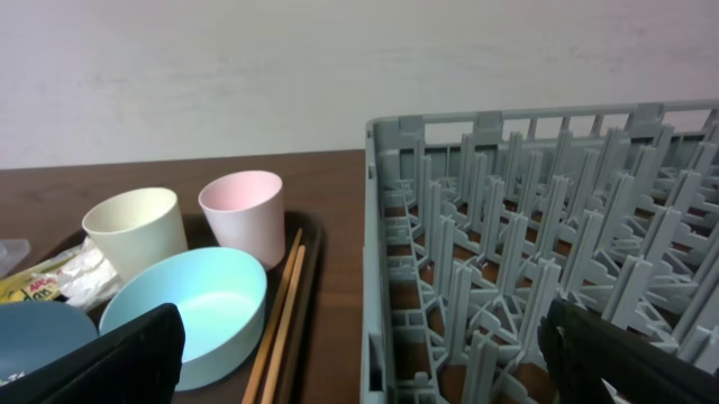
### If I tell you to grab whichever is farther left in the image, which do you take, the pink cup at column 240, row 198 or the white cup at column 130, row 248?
the white cup

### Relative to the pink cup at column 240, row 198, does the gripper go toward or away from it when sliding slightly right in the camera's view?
away from

